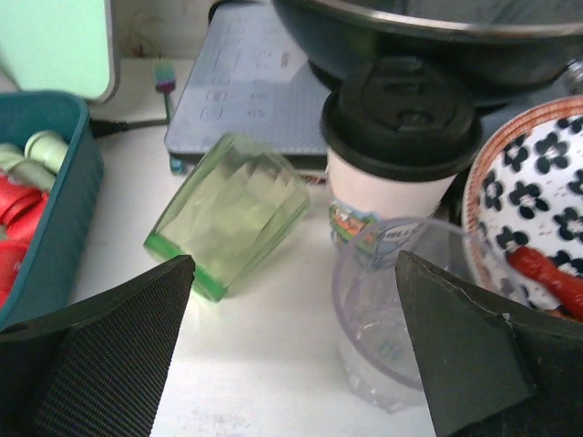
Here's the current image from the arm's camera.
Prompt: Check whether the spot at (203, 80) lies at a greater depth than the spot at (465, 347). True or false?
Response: true

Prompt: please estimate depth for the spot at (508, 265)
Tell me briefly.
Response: The depth is 0.223 metres.

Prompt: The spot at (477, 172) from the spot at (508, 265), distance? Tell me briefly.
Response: 0.062 metres or so.

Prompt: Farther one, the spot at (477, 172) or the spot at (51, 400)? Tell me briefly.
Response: Looks like the spot at (477, 172).

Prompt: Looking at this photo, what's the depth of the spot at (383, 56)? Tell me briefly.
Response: Around 0.228 metres.

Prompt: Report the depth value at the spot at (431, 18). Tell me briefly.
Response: Somewhere near 0.199 metres.

